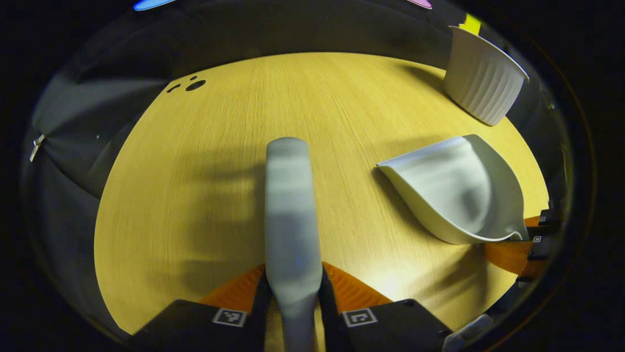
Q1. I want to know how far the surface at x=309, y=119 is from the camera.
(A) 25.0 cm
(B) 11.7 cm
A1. A

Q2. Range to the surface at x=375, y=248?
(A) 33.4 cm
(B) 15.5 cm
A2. B

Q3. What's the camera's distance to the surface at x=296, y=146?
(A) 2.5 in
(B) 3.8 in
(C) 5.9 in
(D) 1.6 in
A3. C

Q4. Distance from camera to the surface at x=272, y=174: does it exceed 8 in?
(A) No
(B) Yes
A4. A

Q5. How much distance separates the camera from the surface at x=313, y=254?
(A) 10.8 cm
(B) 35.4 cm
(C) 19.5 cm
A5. A

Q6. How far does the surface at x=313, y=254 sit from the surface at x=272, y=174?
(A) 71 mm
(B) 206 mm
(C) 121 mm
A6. A

